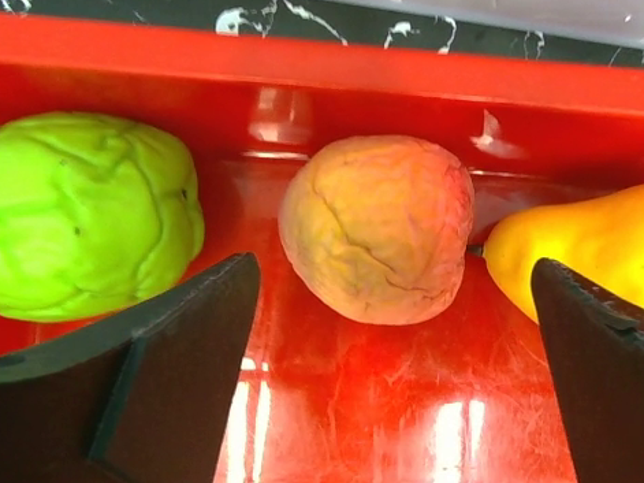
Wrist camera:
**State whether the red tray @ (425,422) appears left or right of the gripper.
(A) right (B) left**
(A) right

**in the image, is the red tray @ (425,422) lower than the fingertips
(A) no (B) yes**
(B) yes

